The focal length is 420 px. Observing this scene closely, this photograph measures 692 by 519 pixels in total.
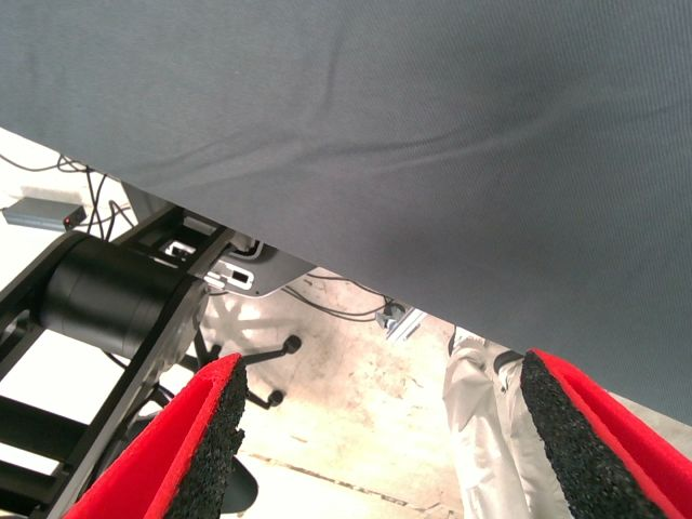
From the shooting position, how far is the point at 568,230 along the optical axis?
182mm

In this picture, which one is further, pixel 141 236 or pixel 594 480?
pixel 141 236

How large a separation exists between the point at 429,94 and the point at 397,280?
3.65 inches

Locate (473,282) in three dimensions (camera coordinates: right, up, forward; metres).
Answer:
(0.062, -0.008, 0.208)

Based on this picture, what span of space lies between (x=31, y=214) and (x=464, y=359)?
1452 millimetres

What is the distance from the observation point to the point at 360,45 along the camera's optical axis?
15.1cm

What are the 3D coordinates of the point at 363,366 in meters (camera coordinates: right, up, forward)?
(0.066, -0.417, 1.765)

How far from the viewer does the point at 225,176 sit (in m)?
0.192

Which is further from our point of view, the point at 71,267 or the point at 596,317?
the point at 71,267

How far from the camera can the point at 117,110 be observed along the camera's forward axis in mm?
179

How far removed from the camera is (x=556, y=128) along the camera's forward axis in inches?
6.19

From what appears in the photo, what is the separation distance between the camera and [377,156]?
17.5 centimetres

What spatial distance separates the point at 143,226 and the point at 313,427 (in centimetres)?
173.7

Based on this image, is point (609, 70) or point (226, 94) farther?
point (226, 94)

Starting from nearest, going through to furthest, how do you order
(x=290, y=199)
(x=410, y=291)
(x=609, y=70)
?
(x=609, y=70) → (x=290, y=199) → (x=410, y=291)

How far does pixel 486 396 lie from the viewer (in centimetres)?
123.8

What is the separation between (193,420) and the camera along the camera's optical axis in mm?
75

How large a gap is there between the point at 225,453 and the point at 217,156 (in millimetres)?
139

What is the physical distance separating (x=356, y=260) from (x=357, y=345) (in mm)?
1514

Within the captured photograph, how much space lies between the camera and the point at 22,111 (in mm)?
186

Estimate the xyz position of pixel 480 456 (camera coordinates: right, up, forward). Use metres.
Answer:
(0.360, -0.515, 1.126)

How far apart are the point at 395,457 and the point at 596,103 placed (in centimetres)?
229.7

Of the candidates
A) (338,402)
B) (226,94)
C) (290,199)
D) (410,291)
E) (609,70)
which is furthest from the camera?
(338,402)
